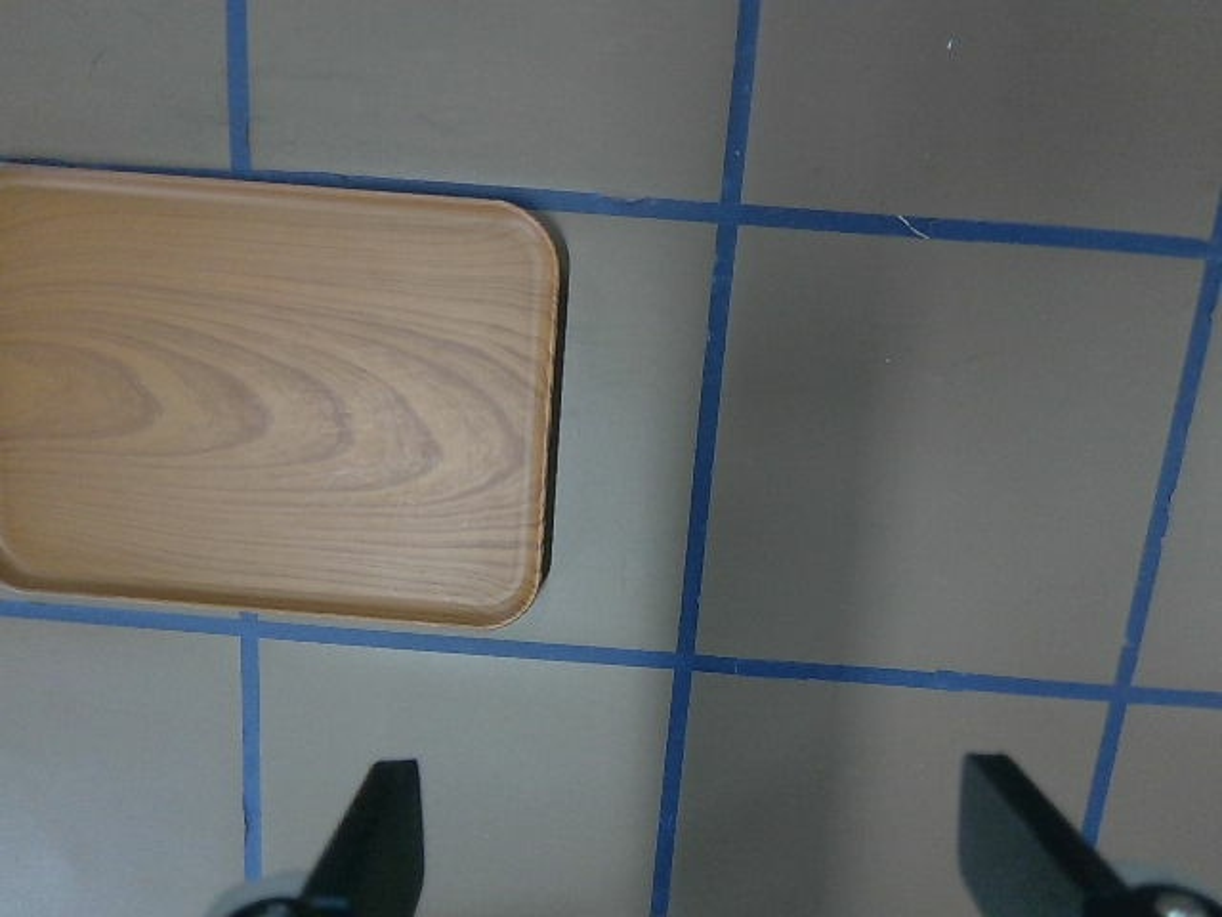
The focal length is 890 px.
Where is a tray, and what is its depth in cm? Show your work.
Location: (277, 390)
Edge pixels: (254, 609), (285, 186)
Span in pixels = sqrt((285 - 254)**2 + (609 - 186)**2) = 424 px
True span ~ 22.7 cm
Distance from the camera = focal length * true span / span in pixels = 890 * 22.7 / 424 = 47.6 cm
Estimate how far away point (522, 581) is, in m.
0.482
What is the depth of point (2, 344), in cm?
46.1
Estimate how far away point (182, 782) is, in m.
0.518
